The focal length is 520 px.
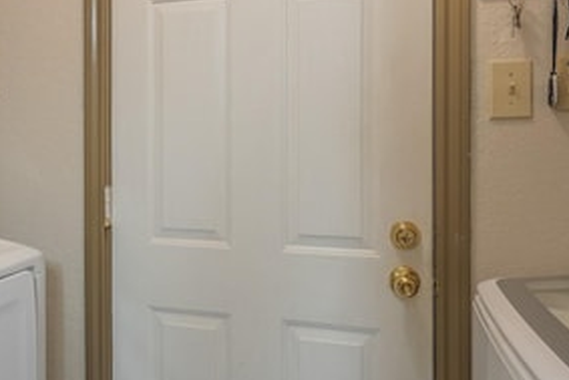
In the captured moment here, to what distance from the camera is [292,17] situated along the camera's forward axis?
1.27 m

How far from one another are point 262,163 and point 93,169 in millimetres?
473

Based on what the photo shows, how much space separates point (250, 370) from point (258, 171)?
0.50 meters

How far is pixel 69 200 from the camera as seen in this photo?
1.43m

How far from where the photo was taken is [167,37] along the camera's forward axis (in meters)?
1.33

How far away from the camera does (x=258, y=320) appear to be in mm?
1347

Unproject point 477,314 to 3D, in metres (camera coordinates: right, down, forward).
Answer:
(0.36, 0.24, 1.09)

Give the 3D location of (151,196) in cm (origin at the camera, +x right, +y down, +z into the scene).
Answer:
(-37, 1, 138)

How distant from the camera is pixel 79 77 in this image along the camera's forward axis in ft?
4.54

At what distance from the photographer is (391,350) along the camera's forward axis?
4.20 feet

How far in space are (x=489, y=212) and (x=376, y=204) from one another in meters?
0.24

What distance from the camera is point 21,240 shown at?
146 centimetres

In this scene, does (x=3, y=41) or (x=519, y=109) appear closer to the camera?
(x=519, y=109)

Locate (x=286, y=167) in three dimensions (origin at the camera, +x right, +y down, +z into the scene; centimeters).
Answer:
(0, -6, 130)

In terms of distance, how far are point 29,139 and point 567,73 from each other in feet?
4.48

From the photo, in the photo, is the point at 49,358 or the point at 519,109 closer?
the point at 519,109

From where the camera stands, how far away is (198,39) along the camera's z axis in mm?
1319

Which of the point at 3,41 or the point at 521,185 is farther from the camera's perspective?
the point at 3,41

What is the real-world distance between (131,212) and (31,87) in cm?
48

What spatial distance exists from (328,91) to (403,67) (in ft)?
0.58

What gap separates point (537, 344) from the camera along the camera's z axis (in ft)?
2.43
